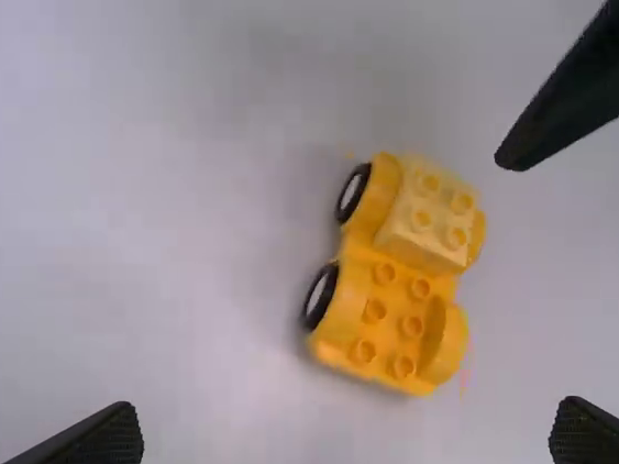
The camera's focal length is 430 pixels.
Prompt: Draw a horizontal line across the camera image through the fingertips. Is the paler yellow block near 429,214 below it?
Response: no

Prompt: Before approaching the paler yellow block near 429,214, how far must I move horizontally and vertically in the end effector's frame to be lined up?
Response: right: 1.2 inches; up: 0.8 inches

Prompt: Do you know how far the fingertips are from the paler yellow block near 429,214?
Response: roughly 3.4 inches

